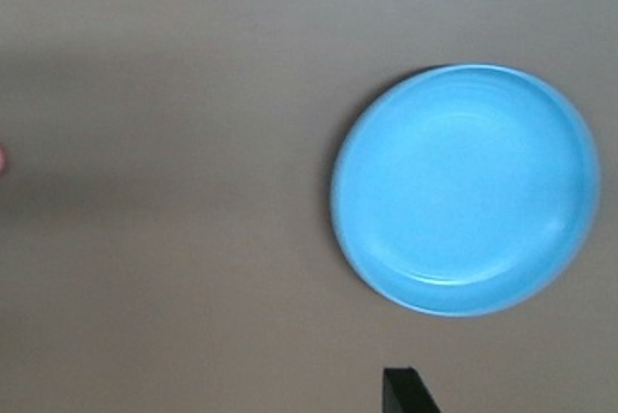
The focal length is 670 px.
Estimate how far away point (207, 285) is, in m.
0.533
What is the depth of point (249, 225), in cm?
52.3
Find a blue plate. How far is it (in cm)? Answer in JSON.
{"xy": [466, 173], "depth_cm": 51.2}
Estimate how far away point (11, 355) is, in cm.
54.6
